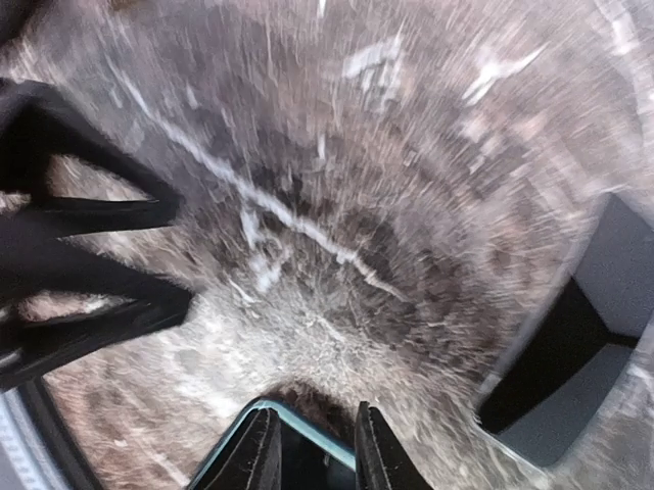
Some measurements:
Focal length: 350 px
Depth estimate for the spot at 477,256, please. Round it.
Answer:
6 inches.
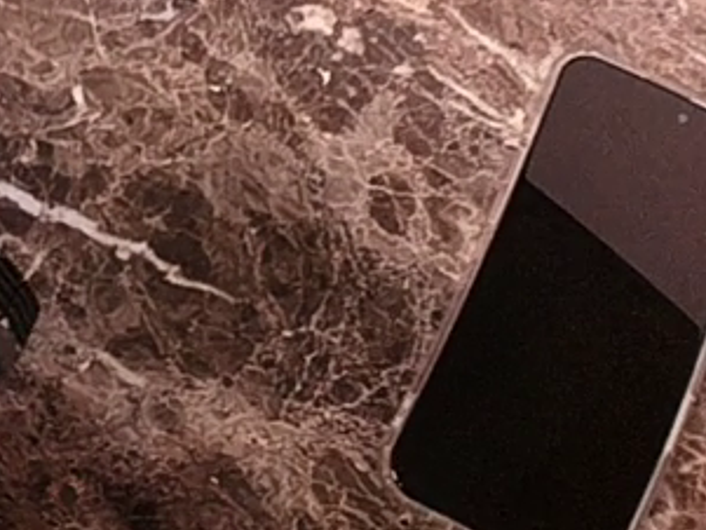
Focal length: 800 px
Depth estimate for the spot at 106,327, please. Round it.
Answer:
9 inches.
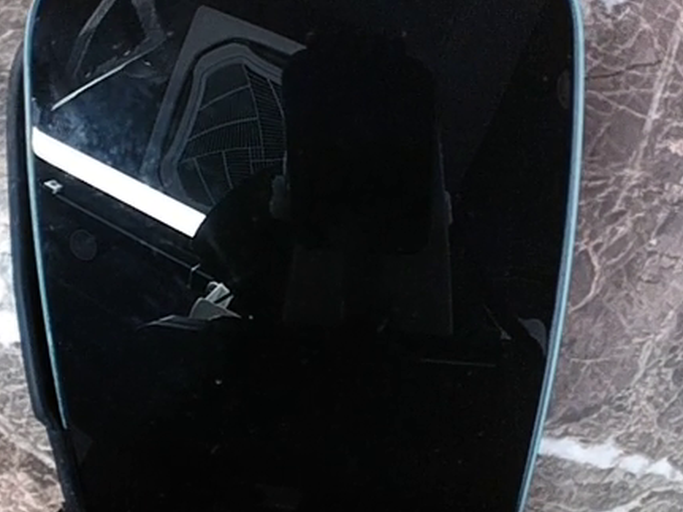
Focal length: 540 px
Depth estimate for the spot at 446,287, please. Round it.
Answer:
3 inches.
